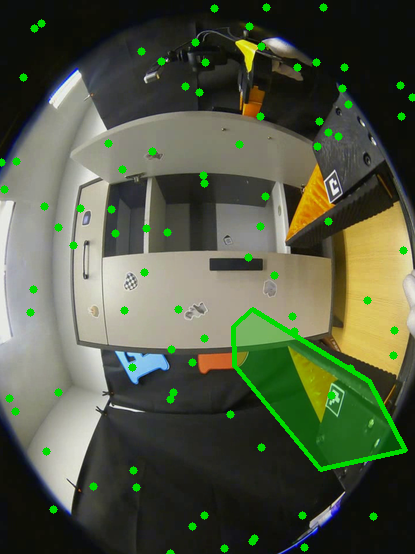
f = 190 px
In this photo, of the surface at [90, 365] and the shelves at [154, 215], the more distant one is the surface at [90, 365].
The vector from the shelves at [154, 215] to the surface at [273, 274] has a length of 412 mm.
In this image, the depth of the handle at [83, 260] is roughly 416 mm.
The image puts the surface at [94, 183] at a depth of 425 mm.
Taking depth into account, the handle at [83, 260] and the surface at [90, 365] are 1220 mm apart.
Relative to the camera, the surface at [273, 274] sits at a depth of 453 mm.
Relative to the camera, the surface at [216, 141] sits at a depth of 315 mm.
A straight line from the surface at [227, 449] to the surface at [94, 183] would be 1175 mm long.
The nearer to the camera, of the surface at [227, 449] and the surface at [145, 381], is the surface at [227, 449].
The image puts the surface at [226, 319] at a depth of 438 mm.
